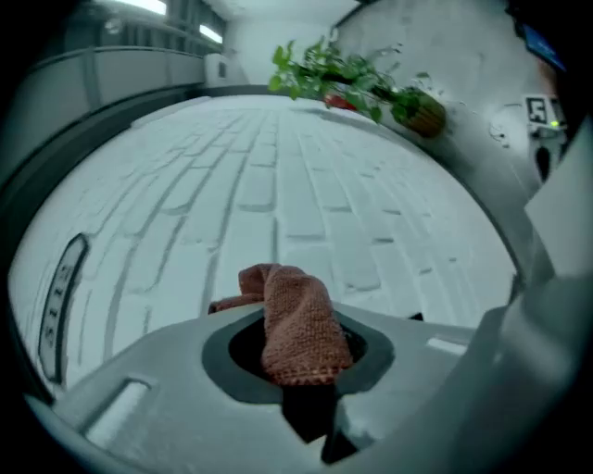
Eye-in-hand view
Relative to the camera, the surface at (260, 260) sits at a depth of 5.8 inches.
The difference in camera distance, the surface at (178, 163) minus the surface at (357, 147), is -8.4 inches.
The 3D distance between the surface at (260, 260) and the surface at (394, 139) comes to 51.5 inches.
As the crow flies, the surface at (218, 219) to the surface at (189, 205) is 2.4 inches.
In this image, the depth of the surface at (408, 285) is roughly 6.0 inches.
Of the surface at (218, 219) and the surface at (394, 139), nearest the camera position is the surface at (218, 219).
